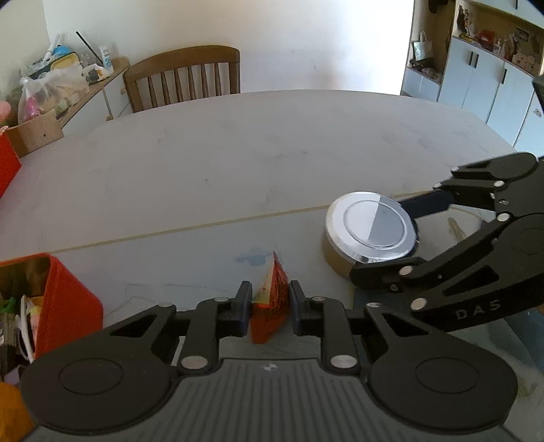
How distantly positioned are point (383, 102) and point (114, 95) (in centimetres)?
81.0

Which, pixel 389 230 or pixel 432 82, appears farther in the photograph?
pixel 432 82

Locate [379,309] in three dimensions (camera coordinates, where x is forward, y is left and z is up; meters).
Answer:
(0.090, -0.043, -0.033)

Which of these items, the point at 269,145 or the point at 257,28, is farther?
the point at 257,28

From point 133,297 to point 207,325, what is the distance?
123 mm

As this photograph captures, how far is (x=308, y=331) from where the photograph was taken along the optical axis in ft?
0.323

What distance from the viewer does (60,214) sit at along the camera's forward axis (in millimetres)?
232

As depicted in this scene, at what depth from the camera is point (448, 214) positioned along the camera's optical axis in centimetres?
22.0

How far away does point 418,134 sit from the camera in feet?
1.078

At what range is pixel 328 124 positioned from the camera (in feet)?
1.095

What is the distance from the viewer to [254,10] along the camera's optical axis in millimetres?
723

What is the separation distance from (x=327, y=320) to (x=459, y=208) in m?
0.243

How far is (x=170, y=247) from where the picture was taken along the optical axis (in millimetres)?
200

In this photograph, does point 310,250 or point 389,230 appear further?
point 310,250

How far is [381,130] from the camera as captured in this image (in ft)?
1.080

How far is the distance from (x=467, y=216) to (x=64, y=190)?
0.500 meters

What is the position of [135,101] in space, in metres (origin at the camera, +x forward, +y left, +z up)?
(0.813, 0.529, 0.495)
